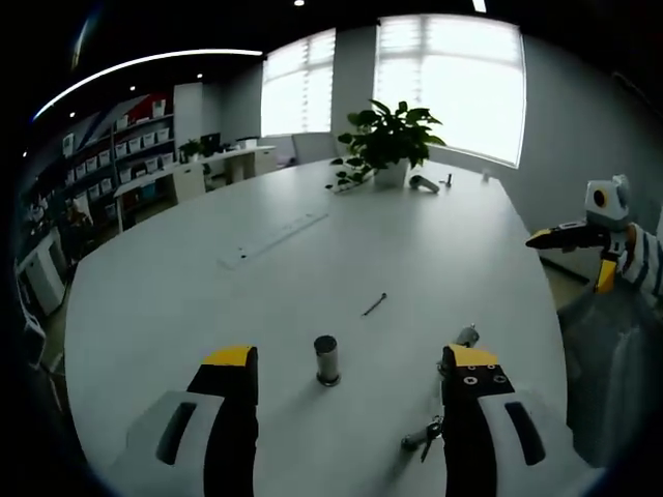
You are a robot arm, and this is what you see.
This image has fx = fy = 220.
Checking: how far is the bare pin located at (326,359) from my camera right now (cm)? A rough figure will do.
17 cm.
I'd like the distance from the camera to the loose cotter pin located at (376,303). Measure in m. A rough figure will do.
0.30 m.
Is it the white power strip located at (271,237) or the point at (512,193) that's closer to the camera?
The white power strip located at (271,237).
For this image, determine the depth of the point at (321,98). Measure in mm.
2666 mm.
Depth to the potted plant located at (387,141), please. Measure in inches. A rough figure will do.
29 in.
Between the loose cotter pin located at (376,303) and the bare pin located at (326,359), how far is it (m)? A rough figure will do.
0.14 m.
